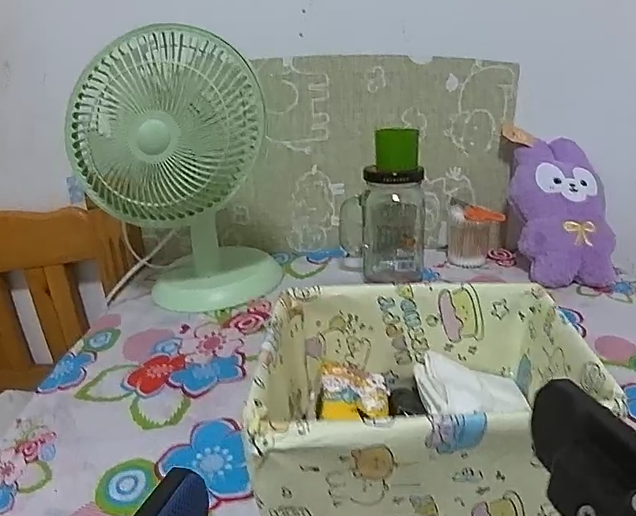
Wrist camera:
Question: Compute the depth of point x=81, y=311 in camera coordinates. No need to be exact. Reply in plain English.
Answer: Point x=81, y=311 sits 77 cm from the camera.

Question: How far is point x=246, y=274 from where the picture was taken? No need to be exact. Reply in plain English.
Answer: From where the picture was taken, point x=246, y=274 is about 60 cm away.

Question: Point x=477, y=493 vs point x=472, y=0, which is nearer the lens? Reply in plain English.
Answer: Point x=477, y=493 and point x=472, y=0 differ in depth, and the closer of them is point x=477, y=493.

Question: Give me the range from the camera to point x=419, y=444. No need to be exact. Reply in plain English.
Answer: The estimated depth of point x=419, y=444 from the camera is 21 cm.

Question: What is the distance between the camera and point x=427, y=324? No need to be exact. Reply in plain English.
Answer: From the viewpoint of this photo, point x=427, y=324 is 35 cm away.

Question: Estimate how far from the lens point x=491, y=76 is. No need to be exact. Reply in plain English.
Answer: In camera coordinates, point x=491, y=76 has a depth of 62 cm.

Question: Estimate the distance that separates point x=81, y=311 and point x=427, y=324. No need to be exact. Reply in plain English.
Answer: Point x=427, y=324 lies at a distance from point x=81, y=311 of about 65 cm.

